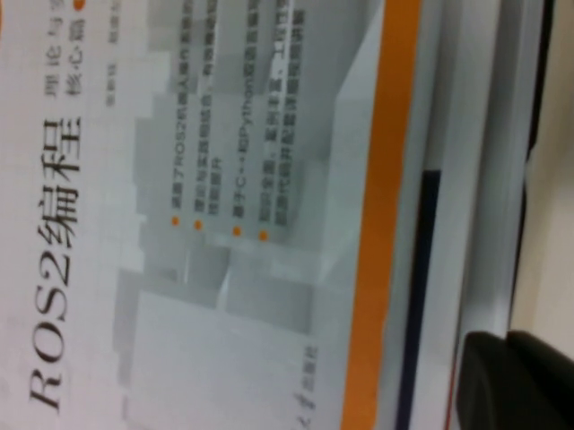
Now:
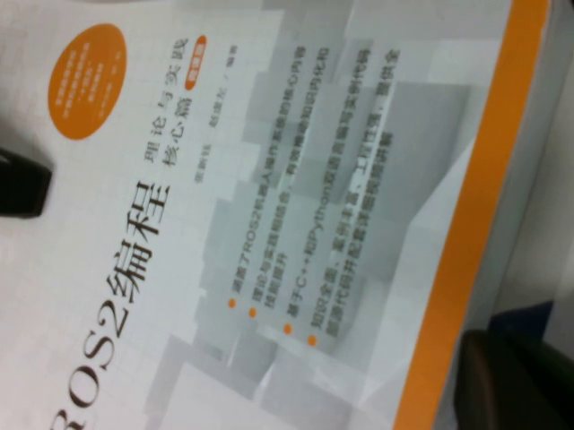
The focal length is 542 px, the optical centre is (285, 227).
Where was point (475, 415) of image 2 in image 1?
on the gripper
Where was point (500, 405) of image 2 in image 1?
on the gripper
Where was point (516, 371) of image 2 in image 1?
on the gripper
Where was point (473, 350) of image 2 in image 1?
on the gripper
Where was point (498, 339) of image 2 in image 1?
on the gripper
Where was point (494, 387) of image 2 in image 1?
on the gripper
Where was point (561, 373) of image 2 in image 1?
on the gripper
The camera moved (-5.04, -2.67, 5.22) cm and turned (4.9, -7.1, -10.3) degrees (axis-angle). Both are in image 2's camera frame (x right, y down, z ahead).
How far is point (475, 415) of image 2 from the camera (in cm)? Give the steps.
In image 1: it moves with the camera, so can't triangulate
Estimated depth ≈ 10.4 cm
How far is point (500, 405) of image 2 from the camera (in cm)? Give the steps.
In image 1: it moves with the camera, so can't triangulate
Estimated depth ≈ 8.7 cm
